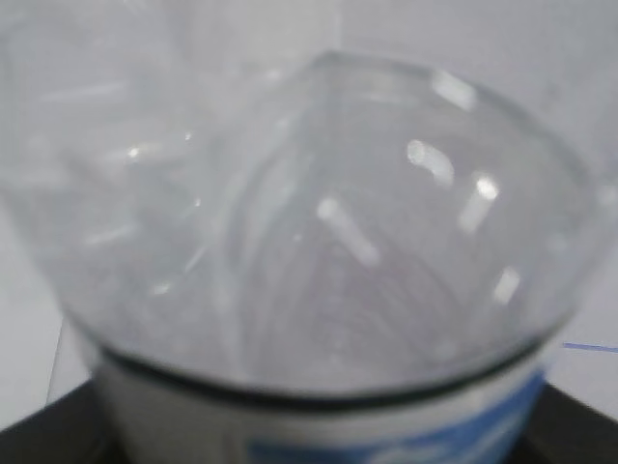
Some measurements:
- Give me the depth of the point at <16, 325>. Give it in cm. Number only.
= 43
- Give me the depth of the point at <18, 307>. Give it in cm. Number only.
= 44
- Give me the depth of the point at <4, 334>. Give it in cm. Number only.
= 42
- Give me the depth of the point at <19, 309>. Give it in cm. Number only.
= 44
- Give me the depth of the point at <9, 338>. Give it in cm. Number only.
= 43
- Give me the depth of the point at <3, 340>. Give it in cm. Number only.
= 42
